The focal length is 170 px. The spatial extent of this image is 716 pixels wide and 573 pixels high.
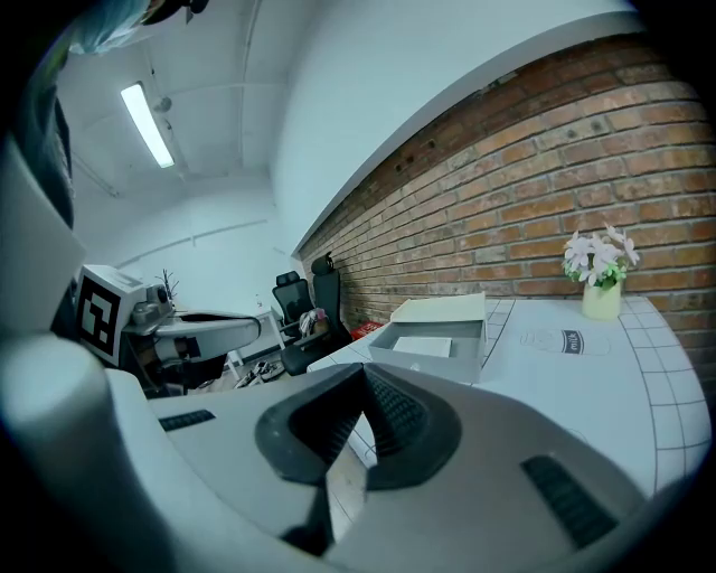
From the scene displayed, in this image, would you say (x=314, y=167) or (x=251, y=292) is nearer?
(x=314, y=167)

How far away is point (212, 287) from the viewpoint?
2.12 m

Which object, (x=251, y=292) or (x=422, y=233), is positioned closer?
(x=422, y=233)

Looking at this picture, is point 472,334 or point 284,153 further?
point 284,153

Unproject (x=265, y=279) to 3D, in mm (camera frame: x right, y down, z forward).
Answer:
(-1555, -52, 2533)

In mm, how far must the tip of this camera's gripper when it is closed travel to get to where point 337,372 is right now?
15

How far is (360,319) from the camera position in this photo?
4.912 ft

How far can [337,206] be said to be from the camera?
1.25 m

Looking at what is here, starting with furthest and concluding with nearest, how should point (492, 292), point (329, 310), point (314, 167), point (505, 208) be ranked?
point (329, 310) > point (314, 167) > point (492, 292) > point (505, 208)

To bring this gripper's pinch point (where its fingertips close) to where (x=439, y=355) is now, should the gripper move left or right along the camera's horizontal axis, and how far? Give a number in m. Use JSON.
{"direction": "right", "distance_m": 0.175}

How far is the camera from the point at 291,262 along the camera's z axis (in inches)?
107.54

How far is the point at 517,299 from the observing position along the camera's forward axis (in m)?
0.45

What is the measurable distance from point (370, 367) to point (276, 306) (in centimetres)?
287.6

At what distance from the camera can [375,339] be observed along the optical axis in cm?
41.3

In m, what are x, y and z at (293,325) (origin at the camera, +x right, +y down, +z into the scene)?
(-0.680, 0.428, 1.601)

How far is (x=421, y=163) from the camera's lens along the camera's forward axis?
1.959ft

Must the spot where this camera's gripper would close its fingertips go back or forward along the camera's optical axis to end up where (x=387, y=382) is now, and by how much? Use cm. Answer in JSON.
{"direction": "back", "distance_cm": 2.4}

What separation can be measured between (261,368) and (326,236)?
6.040 ft

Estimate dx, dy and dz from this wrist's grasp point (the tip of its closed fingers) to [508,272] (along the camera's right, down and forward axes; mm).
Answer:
(498, -86, 355)

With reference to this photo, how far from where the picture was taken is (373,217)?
0.96 meters

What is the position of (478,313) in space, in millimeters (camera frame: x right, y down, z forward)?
(259, 70, 329)

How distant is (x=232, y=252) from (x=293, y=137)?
1.97m

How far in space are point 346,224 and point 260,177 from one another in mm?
2558

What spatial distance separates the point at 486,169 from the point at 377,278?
0.82 metres

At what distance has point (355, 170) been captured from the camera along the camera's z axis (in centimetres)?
73.9

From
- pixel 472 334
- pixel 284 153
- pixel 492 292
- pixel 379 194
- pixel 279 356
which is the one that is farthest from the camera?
pixel 279 356

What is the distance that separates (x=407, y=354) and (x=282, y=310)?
2376 millimetres
